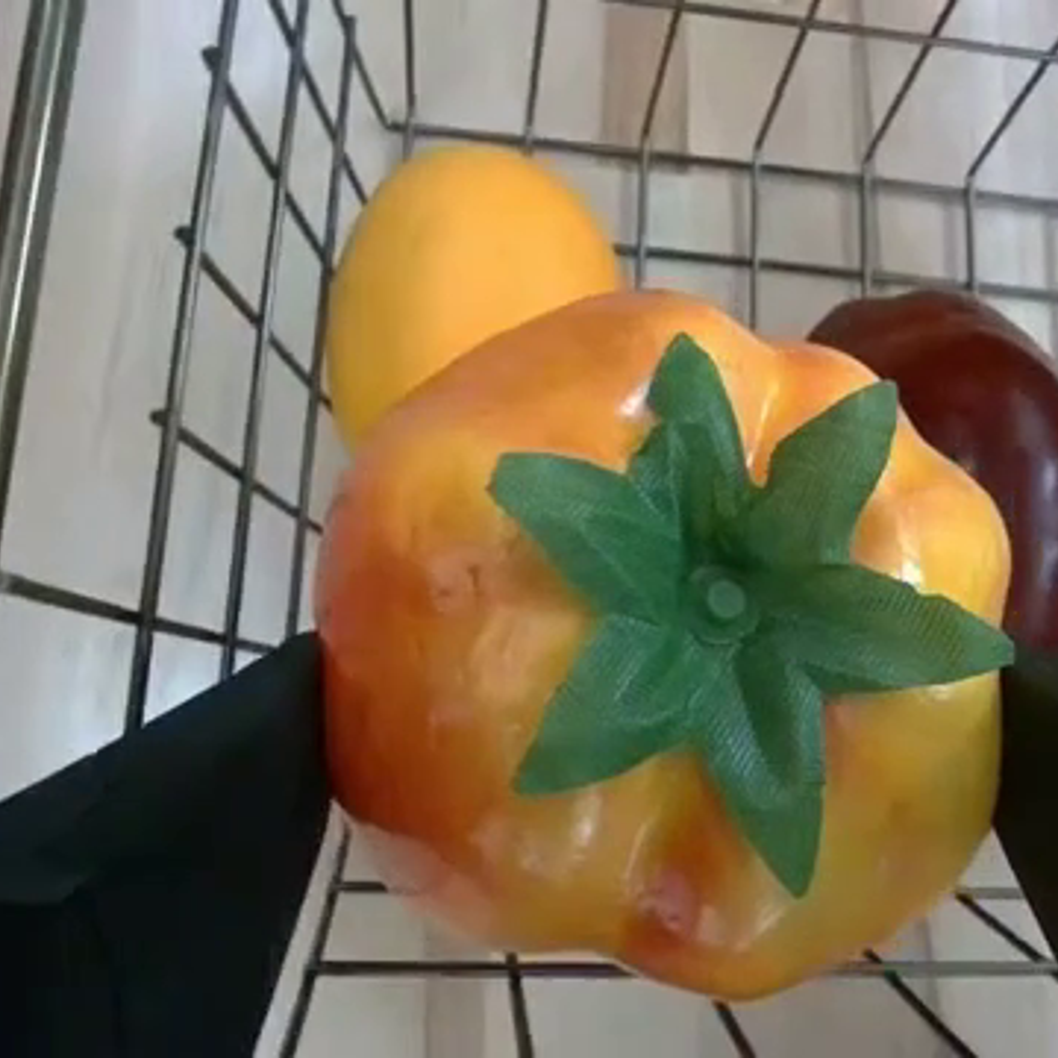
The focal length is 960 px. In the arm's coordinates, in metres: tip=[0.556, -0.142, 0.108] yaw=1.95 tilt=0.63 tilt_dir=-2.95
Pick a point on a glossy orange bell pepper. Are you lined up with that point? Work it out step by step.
Glossy orange bell pepper: at (665, 568)
Spot straight below the gripper: (681, 687)
Gap right in the image ~ -0.007 m
Gap up in the image ~ 0.008 m
Image right, in the arm's axes = (cos(yaw), sin(yaw)) = (cos(1.95), sin(1.95)) = (-0.370, 0.929)
Image up, in the arm's axes = (-sin(yaw), cos(yaw)) = (-0.929, -0.370)
Move = gap right * image right + gap up * image up = -0.007 * (-0.370, 0.929) + 0.008 * (-0.929, -0.370) = (-0.005, -0.009) m
Goal = tip + move = (0.556, -0.142) + (-0.005, -0.009) = (0.551, -0.151) m
Distance to move = sqrt((-0.005)**2 + (-0.009)**2) = 0.010 m
Lined up (within 0.02 m)? 0.010 < 0.02, so yes
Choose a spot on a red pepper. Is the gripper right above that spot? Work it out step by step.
Red pepper: at (997, 412)
Spot straight below the gripper: (681, 687)
Gap right in the image ~ 0.062 m
Gap up in the image ~ 0.050 m
Image right, in the arm's axes = (cos(yaw), sin(yaw)) = (cos(1.95), sin(1.95)) = (-0.370, 0.929)
Image up, in the arm's axes = (-sin(yaw), cos(yaw)) = (-0.929, -0.370)
Move = gap right * image right + gap up * image up = 0.062 * (-0.370, 0.929) + 0.050 * (-0.929, -0.370) = (-0.069, 0.039) m
Goal = tip + move = (0.556, -0.142) + (-0.069, 0.039) = (0.487, -0.103) m
Distance to move = sqrt((-0.069)**2 + 0.039**2) = 0.079 m
Lined up (within 0.02 m)? 0.079 >= 0.02, so no
